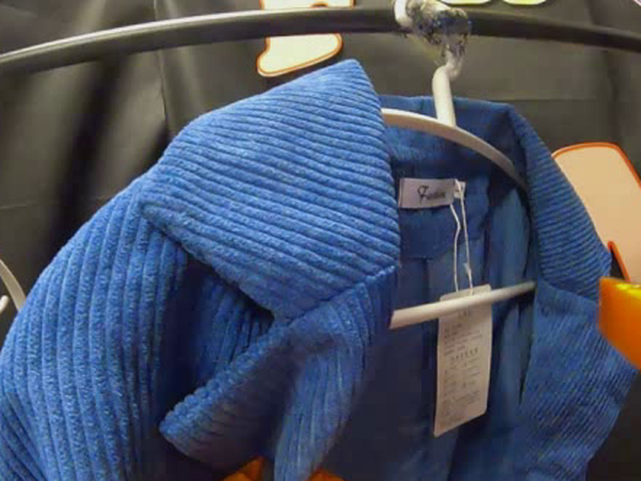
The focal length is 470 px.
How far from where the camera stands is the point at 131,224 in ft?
0.366

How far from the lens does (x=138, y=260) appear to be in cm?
10.9

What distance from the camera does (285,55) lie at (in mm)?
746

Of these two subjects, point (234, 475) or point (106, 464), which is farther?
point (234, 475)

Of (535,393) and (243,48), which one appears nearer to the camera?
(535,393)

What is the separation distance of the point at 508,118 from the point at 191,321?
0.663ft

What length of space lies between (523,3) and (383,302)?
730 millimetres

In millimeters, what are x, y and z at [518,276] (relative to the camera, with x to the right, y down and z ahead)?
(116, 23, 254)

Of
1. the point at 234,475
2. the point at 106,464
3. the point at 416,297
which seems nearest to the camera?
the point at 106,464

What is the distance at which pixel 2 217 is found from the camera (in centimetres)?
51.0

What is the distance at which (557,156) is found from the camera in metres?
0.572

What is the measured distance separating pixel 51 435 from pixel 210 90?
827 millimetres

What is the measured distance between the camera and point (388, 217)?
120 mm

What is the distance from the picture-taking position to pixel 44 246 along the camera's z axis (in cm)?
57.2

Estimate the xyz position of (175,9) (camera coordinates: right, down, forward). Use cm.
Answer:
(-30.3, -57.1, 85.8)

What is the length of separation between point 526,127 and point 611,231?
1.419 ft

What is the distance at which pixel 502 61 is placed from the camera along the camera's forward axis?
61.7 cm

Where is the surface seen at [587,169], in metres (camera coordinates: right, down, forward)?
(0.368, -0.111, 0.557)

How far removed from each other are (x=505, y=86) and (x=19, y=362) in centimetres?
69.0

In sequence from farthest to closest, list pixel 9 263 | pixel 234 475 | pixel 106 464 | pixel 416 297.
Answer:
pixel 9 263, pixel 416 297, pixel 234 475, pixel 106 464

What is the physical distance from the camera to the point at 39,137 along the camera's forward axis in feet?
1.900

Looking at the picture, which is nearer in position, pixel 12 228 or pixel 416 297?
pixel 416 297
